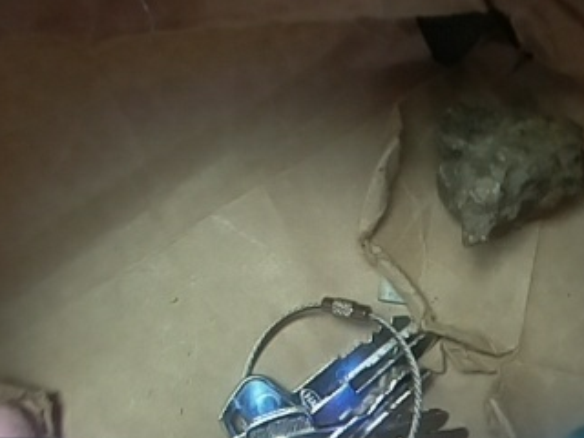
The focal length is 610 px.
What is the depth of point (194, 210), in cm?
16.4
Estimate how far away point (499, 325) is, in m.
0.153
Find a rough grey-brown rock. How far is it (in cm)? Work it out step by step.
Location: (511, 165)
Edges: (437, 185), (574, 122)
Apparent size = sqrt((574 - 437)^2 + (185 - 122)^2) = 151 px
Real size: about 3.4 cm
Depth = focal length * real size / apparent size = 610 * 3.4 / 151 = 13.7 cm
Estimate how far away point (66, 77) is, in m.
0.137
